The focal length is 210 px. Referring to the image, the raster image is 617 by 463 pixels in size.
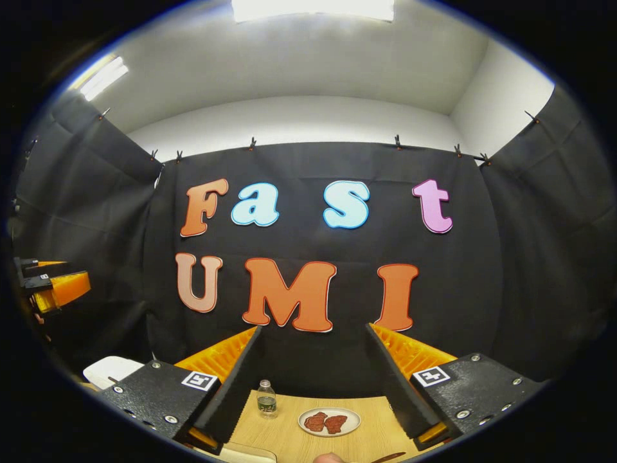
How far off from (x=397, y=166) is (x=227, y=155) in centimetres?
95.1

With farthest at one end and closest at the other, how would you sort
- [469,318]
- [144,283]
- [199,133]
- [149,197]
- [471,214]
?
[199,133] → [149,197] → [144,283] → [471,214] → [469,318]

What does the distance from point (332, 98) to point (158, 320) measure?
2600 millimetres

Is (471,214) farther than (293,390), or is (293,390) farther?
(471,214)

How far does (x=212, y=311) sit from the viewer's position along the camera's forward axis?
31.27 inches

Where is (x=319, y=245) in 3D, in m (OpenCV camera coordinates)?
(0.044, 0.064, 0.795)

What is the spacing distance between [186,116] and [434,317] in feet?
9.405

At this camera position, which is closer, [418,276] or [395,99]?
[418,276]

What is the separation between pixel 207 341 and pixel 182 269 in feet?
1.402

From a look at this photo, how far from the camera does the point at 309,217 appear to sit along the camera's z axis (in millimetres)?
847

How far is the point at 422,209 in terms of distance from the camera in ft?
2.609

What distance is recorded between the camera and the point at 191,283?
848mm

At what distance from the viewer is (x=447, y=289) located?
25.88 inches

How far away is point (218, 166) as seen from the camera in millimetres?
1060

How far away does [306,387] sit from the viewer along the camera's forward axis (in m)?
0.614

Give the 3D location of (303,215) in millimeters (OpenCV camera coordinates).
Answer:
(-20, -78, 857)

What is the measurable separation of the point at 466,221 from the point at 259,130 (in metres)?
1.754

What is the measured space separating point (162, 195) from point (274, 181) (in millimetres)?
784

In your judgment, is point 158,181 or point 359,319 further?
point 158,181

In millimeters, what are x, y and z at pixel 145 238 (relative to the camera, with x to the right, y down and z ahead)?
(-1017, 41, 981)

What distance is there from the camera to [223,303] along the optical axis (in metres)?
0.789

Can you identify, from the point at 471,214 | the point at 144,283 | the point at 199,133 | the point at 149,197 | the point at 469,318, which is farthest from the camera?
the point at 199,133

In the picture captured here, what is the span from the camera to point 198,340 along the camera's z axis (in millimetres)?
777
